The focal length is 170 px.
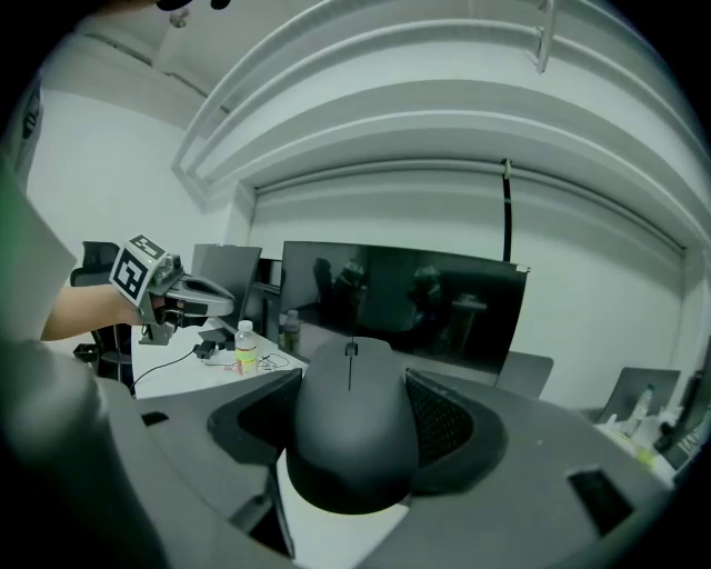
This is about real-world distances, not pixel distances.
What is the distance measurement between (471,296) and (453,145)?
0.709 m

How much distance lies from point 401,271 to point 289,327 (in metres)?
0.369

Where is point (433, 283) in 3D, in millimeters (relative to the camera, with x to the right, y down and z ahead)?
(157, -8, 318)

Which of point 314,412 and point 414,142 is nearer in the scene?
point 314,412

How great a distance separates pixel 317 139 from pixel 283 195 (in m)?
0.503

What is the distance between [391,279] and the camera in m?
0.354

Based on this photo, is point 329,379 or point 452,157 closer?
point 329,379

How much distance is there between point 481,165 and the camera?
54.5 centimetres

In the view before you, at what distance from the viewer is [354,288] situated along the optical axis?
0.390m

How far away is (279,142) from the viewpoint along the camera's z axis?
851 millimetres

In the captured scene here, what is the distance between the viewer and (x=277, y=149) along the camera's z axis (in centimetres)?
87.1

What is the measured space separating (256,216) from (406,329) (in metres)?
1.476

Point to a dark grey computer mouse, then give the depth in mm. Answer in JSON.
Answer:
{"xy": [354, 427], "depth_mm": 57}

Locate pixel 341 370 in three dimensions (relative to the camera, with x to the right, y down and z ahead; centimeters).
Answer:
(-0.7, 4.5, 8.5)

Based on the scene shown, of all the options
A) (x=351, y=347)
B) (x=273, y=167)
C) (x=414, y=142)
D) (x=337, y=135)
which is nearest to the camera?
(x=351, y=347)

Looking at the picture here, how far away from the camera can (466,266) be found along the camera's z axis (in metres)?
0.290

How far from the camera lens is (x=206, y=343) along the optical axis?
47.3 cm

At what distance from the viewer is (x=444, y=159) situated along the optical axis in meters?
0.616
